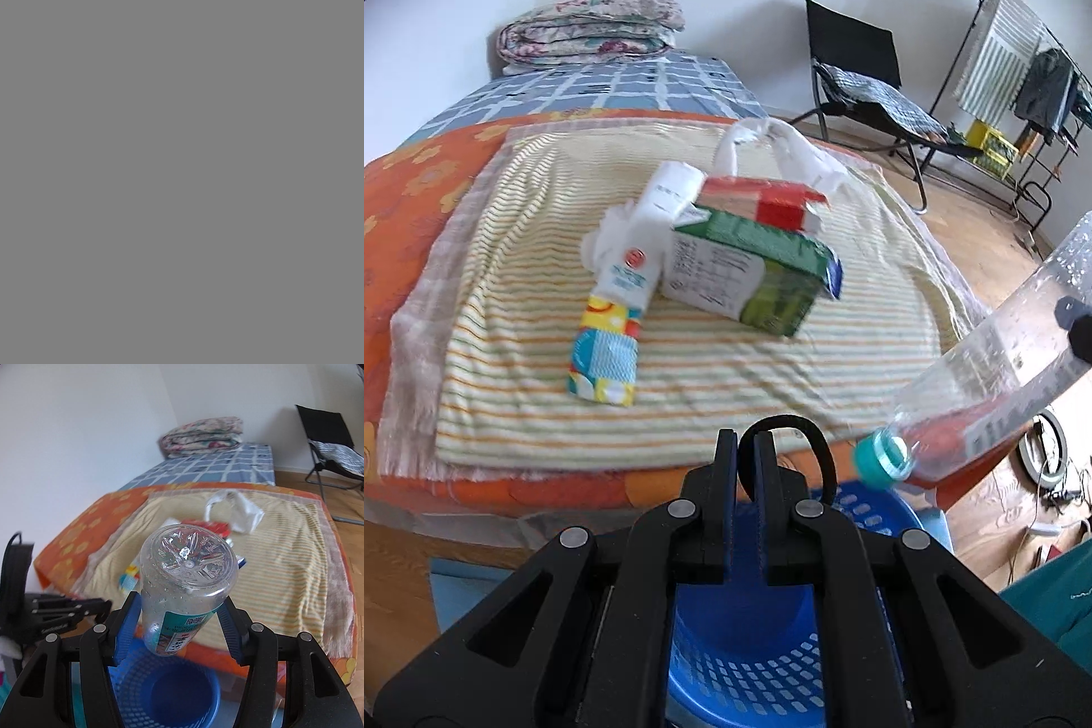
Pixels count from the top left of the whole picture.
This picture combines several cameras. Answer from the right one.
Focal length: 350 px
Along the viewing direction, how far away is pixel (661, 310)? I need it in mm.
approx. 245 millimeters
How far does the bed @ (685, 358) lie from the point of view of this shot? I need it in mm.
approx. 233 millimeters
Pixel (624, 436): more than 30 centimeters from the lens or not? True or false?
false
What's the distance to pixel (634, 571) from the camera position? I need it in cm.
approx. 5.8 centimeters
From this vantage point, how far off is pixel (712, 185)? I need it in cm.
approx. 26.0 centimeters
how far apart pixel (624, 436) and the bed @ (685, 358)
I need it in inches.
approx. 2.7 inches
